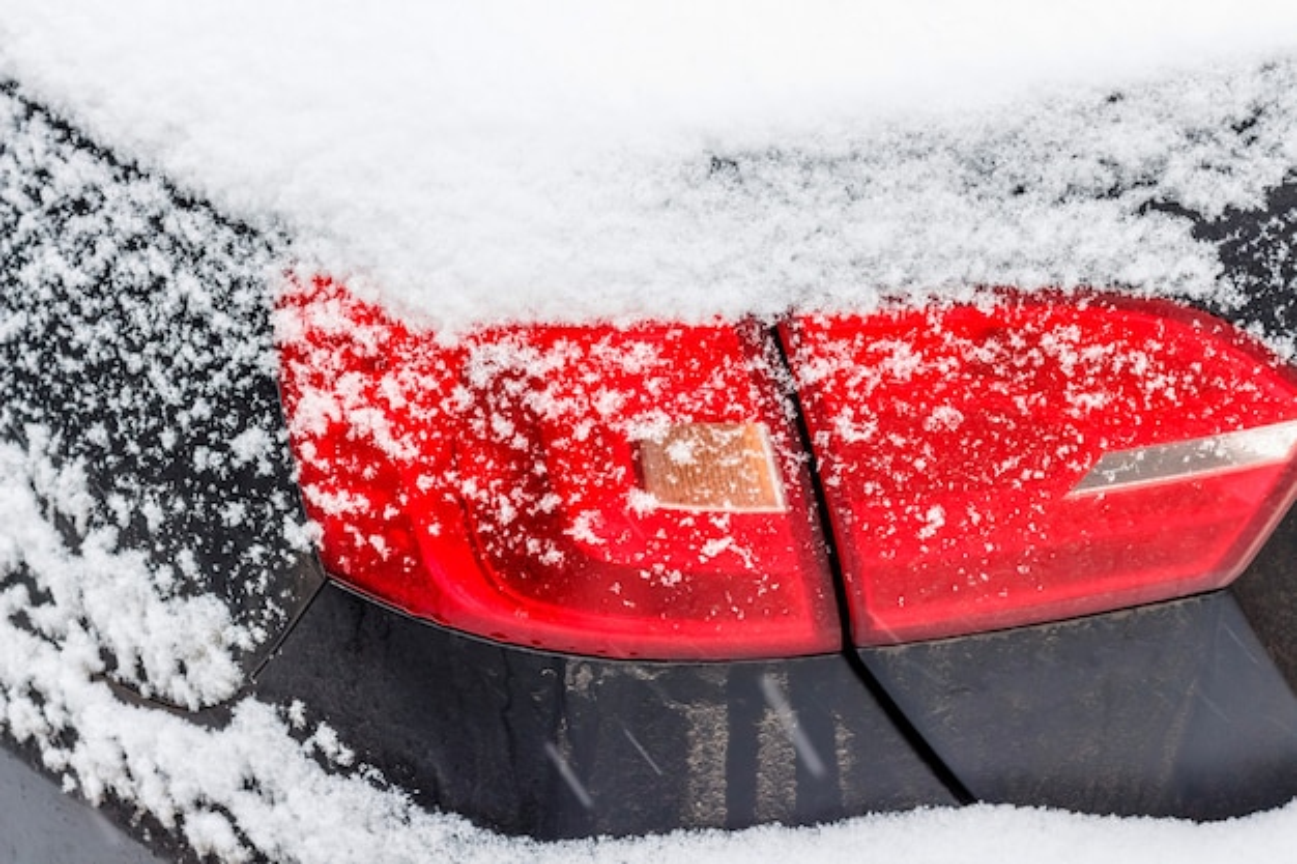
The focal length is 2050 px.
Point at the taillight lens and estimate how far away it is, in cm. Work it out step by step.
Location: (558, 483)
Endpoints: (284, 400), (823, 558)
Size in the image = √((823 − 284)² + (558 − 400)²) = 562 px
True size ≈ 28.0 cm
Distance = focal length × true size / size in the image = 2050 × 28.0 / 562 = 102.1 cm
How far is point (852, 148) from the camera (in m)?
1.036
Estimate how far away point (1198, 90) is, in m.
1.057
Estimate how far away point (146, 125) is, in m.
1.097
